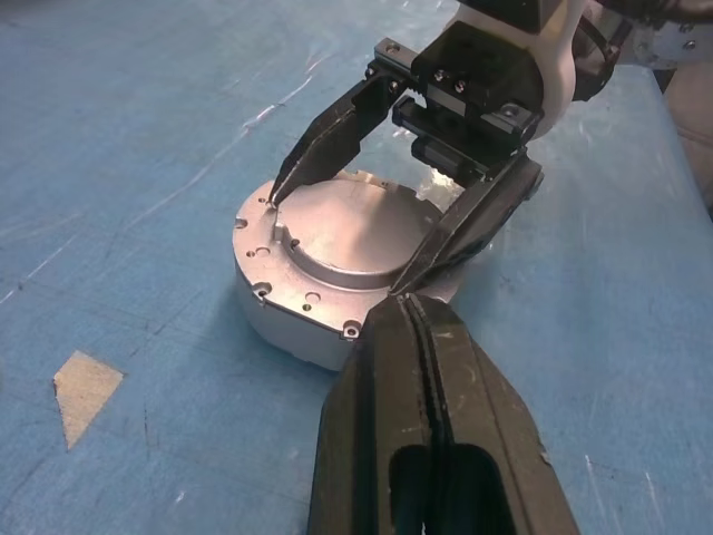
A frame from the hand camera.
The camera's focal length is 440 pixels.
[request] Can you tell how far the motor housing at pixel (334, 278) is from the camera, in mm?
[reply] 153 mm.
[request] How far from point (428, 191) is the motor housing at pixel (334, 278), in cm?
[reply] 12.4 cm.
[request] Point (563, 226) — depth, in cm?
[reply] 24.6 cm.
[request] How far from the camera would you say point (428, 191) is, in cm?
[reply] 25.5 cm.
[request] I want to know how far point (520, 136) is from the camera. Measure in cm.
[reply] 15.7 cm.
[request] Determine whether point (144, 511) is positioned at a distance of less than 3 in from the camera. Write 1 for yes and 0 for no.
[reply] 0
